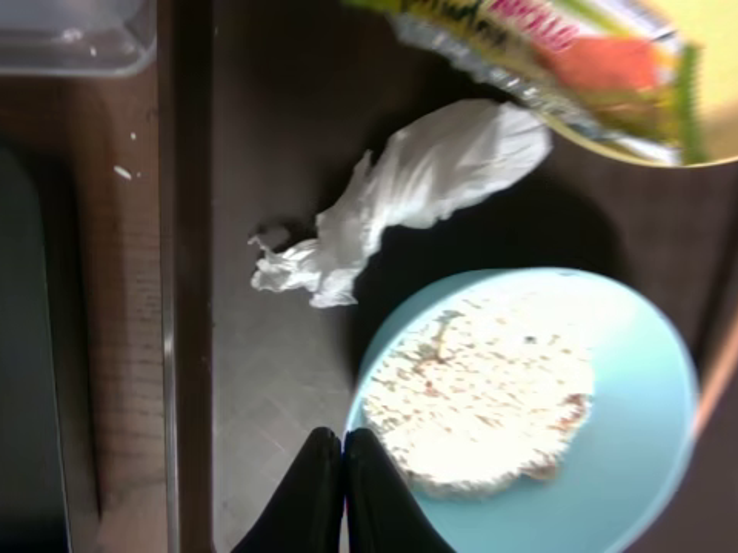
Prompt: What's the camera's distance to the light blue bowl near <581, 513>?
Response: 19 centimeters

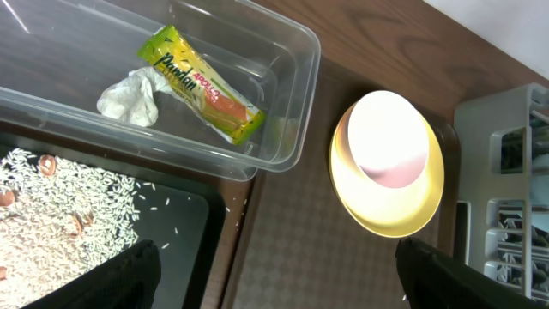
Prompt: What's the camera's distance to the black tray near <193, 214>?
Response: 29 centimeters

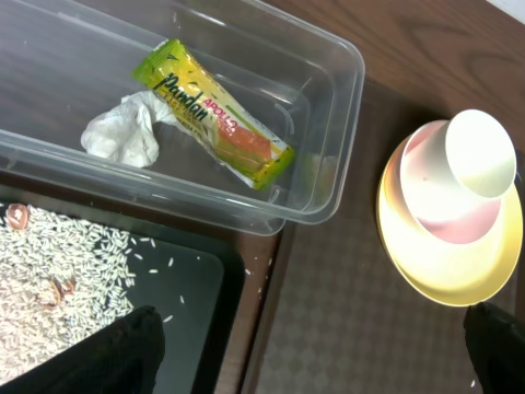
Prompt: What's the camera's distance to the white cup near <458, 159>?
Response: 29 centimeters

